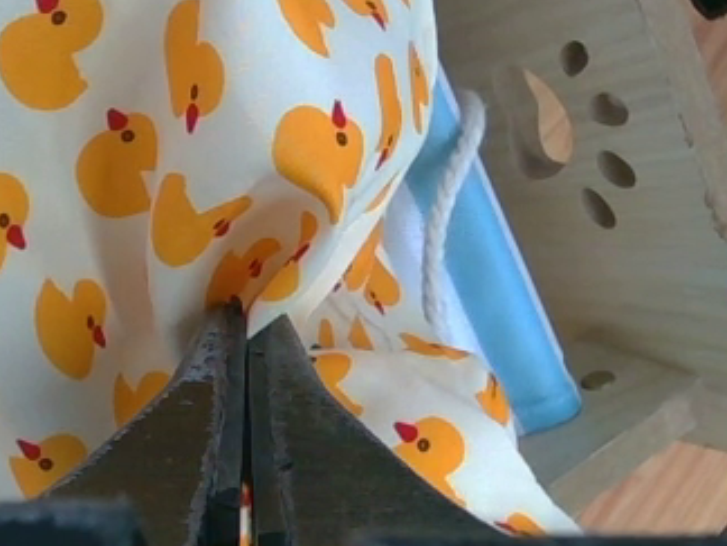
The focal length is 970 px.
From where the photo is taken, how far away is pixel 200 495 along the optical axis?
79 millimetres

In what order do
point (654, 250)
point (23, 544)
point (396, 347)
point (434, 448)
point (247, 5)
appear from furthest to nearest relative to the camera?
point (654, 250) > point (396, 347) > point (434, 448) > point (247, 5) > point (23, 544)

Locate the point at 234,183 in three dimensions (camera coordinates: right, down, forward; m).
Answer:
(-0.018, -0.012, 0.132)

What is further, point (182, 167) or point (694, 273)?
point (694, 273)

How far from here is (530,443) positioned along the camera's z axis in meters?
0.28

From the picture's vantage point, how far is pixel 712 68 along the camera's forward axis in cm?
45.0

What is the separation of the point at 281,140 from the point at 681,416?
19.0 centimetres

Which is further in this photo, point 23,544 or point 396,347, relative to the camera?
point 396,347

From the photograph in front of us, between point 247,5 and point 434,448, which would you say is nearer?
point 247,5

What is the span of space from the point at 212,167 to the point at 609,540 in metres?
0.10

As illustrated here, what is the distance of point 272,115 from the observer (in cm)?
13.1

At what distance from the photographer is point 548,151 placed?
297 mm

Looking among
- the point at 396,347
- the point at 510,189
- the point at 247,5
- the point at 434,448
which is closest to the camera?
the point at 247,5

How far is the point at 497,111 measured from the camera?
11.81 inches

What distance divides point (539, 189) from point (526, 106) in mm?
26

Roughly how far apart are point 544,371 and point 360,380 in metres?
0.12

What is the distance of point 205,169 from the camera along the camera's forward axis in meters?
0.13

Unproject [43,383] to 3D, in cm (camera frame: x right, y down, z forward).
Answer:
(-5.0, 1.7, 14.9)

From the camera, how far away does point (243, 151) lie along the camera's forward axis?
0.430ft

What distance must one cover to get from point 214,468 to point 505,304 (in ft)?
0.65

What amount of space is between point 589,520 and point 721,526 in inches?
3.00

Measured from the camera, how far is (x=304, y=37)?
0.13 meters

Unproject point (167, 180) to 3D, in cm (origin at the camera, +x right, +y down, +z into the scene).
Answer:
(-2.8, -1.3, 13.4)
